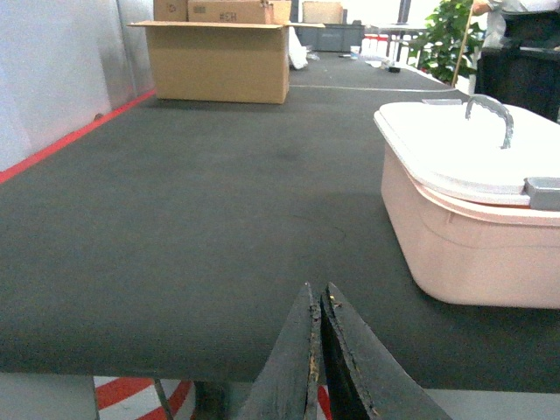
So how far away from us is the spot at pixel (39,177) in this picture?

688 millimeters

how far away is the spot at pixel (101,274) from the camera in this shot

446 millimeters

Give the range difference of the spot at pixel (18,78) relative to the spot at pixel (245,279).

326 millimeters

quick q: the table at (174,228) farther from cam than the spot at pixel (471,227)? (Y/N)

Y

